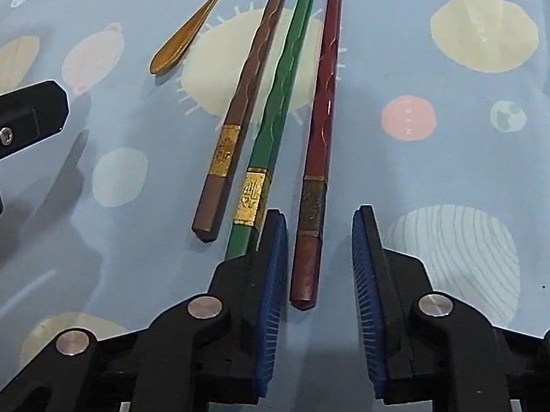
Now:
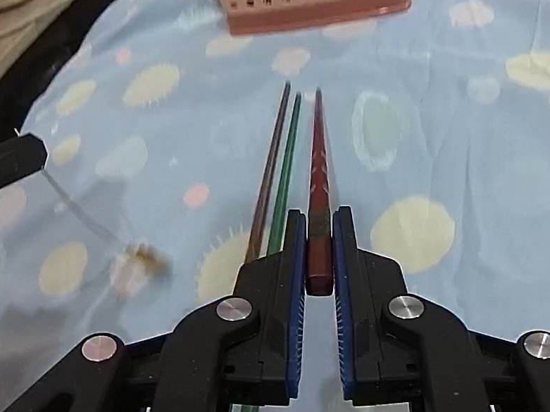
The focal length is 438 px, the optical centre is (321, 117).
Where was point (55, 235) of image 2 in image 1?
[7, 32]
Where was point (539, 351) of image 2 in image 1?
on the gripper
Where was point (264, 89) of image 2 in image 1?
out of view
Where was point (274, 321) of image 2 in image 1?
on the gripper
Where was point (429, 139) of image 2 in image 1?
out of view
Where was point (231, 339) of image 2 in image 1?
on the gripper
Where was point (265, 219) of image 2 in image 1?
out of view
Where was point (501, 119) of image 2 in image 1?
out of view
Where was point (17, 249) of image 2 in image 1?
out of view
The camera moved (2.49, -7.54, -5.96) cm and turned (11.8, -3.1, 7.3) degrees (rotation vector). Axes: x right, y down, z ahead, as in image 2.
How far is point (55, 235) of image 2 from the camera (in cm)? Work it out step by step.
Same point in image 1: (7, 32)
Lens distortion: too large to triangulate
Depth ≈ 28.5 cm
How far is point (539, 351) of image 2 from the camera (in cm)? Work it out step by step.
Same point in image 1: it moves with the camera, so can't triangulate
Depth ≈ 6.2 cm
